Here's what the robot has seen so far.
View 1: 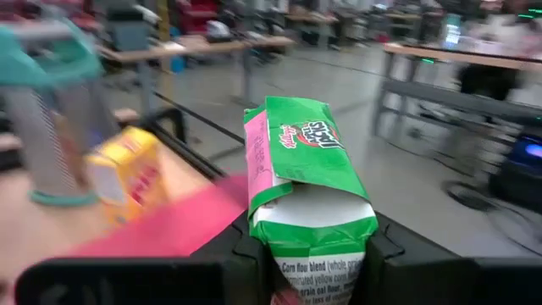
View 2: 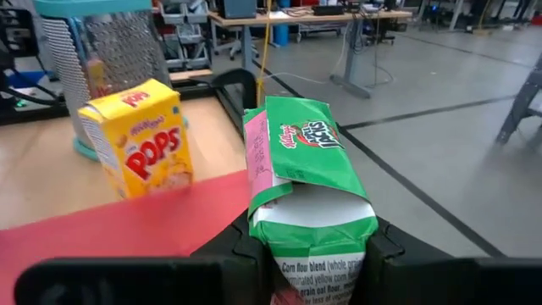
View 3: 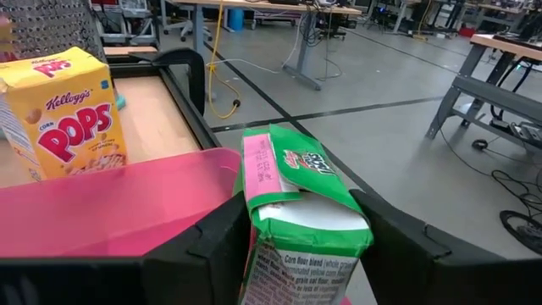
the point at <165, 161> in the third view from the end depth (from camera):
2 feet
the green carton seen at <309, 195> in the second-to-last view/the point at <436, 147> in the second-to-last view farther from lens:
The point at <436, 147> in the second-to-last view
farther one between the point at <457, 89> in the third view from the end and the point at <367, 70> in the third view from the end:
The point at <367, 70> in the third view from the end
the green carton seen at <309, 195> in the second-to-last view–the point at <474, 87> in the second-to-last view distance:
13 feet
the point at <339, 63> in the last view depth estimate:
13 feet
